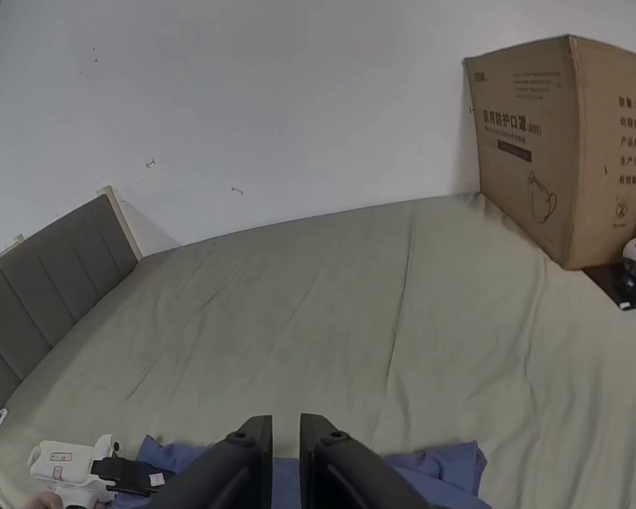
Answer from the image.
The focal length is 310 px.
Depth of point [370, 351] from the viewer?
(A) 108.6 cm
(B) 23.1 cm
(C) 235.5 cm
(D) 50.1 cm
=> D
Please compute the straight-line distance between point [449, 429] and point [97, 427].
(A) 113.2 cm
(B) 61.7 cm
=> B
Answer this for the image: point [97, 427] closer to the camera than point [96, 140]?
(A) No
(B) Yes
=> B
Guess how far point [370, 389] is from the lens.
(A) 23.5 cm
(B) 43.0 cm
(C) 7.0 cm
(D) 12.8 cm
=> B
